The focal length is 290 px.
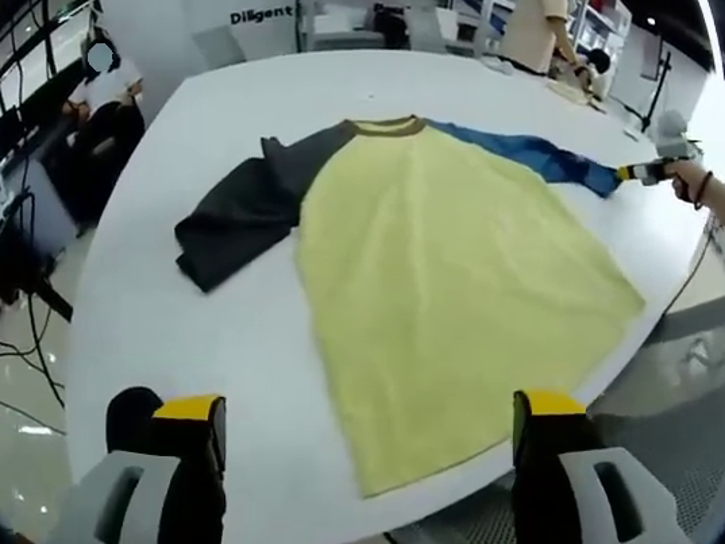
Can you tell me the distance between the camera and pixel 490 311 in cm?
22.2

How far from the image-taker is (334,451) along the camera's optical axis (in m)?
0.158

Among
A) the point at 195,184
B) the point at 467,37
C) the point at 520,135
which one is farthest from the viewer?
the point at 467,37

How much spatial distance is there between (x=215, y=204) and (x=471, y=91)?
680mm

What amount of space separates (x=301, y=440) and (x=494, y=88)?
931 millimetres

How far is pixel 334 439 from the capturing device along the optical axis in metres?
0.163

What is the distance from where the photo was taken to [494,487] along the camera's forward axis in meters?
0.140

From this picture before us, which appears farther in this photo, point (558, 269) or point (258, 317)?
point (558, 269)

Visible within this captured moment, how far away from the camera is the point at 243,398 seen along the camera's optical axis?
0.174 m

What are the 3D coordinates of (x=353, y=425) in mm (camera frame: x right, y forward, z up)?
(-6, 169, -101)

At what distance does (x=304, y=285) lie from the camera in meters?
0.231

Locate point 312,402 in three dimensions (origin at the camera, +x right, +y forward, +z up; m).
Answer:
(-0.034, 0.177, -0.088)

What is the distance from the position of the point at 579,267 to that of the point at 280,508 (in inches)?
14.06

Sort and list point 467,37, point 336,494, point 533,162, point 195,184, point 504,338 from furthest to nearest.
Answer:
point 467,37
point 533,162
point 195,184
point 504,338
point 336,494

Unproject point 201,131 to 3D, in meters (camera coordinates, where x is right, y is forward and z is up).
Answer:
(-0.284, 0.404, 0.246)

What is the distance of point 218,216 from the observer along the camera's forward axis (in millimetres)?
256

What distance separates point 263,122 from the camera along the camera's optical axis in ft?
1.359

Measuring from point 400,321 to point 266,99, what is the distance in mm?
523

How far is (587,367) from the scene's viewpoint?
7.45 inches

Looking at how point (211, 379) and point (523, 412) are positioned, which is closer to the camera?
point (523, 412)

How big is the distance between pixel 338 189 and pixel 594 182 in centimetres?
45.6

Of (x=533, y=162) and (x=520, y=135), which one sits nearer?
(x=533, y=162)

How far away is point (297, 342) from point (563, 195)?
0.410 m
